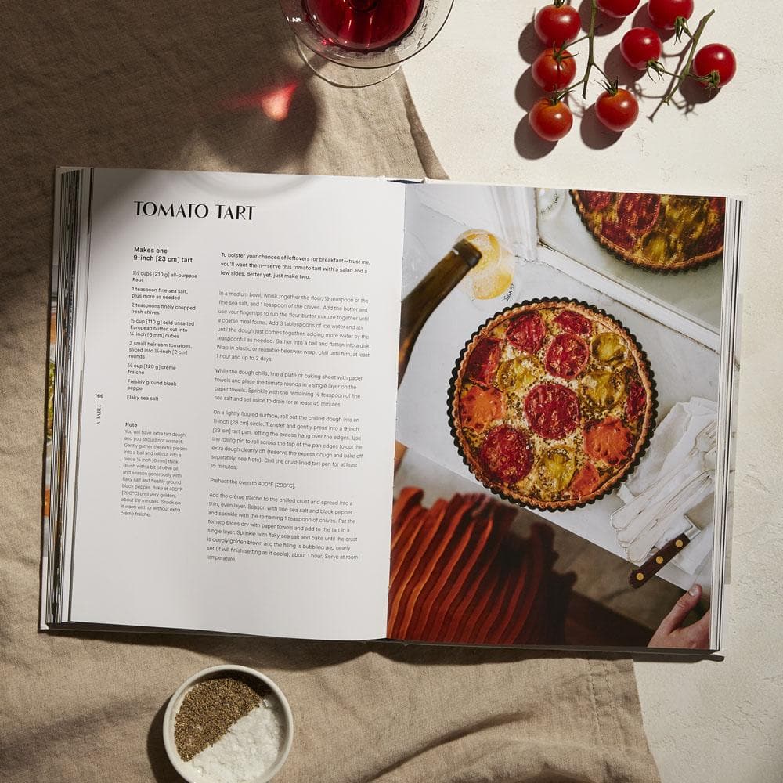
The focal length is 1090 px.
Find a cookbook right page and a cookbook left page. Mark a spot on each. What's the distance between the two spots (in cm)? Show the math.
Cookbook right page: at (560, 420), depth ≈ 60.5 cm
Cookbook left page: at (238, 405), depth ≈ 60.2 cm
Difference in the image plane ≈ 17.9 cm
Depth difference = 60.5 - 60.2 = 0.3 cm
Distance = √(difference in the image plane² + depth difference²) = √(17.9² + 0.3²) = 17.9 cm
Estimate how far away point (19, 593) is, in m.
0.605
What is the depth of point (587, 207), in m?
0.603
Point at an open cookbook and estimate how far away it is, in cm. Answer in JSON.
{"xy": [388, 407], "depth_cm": 60.1}
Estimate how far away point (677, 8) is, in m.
0.602
